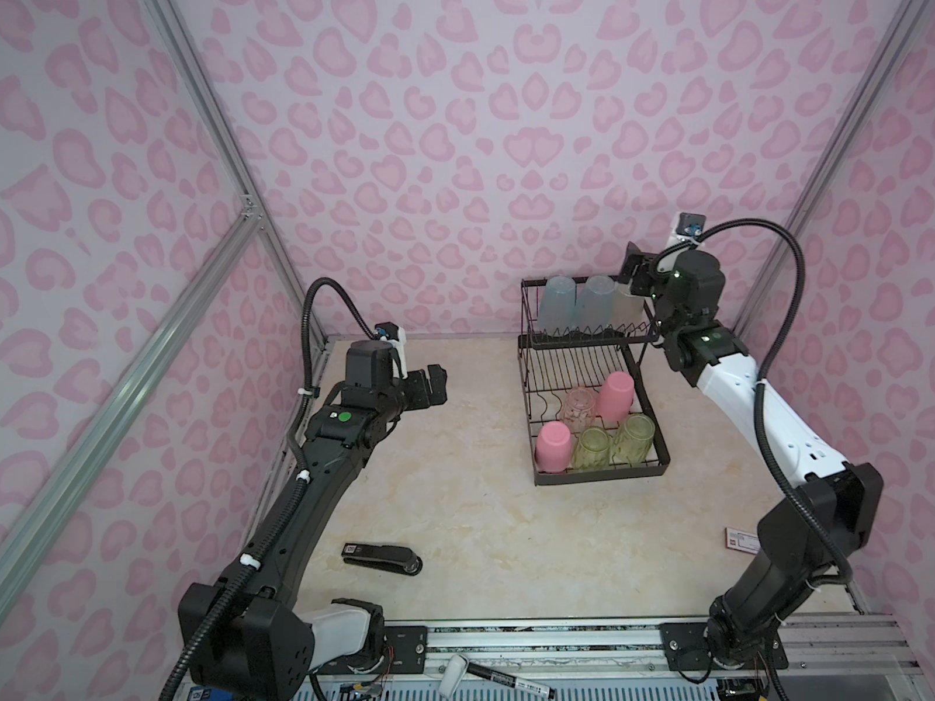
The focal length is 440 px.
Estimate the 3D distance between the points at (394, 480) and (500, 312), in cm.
52.6
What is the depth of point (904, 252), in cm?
75.6
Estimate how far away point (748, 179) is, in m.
0.935
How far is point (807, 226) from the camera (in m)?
0.976
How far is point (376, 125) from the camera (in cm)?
85.3
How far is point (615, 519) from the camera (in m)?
0.900
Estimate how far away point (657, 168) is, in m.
0.921
